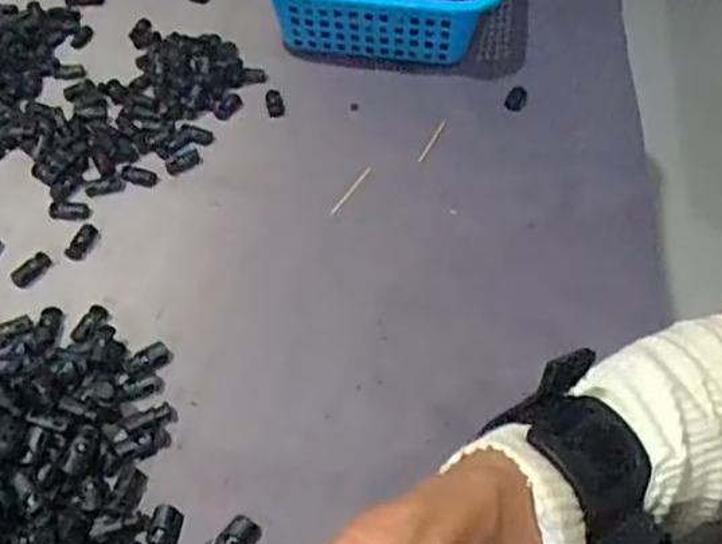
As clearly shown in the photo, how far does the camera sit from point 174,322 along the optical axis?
1.608ft

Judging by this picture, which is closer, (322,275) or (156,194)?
(322,275)

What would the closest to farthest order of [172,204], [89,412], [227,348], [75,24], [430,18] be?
[89,412] → [227,348] → [172,204] → [430,18] → [75,24]

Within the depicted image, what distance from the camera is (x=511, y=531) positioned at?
234 millimetres

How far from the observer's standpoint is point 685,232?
5.502 ft

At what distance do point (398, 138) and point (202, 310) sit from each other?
0.226 meters

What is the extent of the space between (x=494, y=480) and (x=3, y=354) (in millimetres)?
336

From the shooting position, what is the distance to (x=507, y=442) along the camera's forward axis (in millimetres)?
248

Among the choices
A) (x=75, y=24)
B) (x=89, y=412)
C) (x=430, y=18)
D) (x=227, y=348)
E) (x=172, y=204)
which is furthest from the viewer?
(x=75, y=24)

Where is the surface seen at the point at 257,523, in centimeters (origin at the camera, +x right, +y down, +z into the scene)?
(-5.4, 13.0, 40.4)

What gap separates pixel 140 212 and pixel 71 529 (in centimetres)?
23.8

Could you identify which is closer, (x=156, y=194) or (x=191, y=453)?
(x=191, y=453)

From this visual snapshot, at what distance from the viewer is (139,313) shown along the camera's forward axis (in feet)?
1.618

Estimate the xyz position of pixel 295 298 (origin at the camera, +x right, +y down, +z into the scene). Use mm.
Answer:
(-43, 17, 500)

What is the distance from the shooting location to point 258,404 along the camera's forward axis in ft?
1.477

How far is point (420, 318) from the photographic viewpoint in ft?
1.646

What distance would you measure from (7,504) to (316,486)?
156 millimetres

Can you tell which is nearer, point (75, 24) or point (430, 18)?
point (430, 18)

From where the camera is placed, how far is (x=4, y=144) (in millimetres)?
592

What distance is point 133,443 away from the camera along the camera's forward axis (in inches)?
16.91

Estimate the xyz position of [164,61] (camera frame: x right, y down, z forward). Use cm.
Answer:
(-17.4, -18.6, 65.6)

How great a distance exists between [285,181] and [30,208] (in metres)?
0.191

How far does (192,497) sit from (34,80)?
428mm
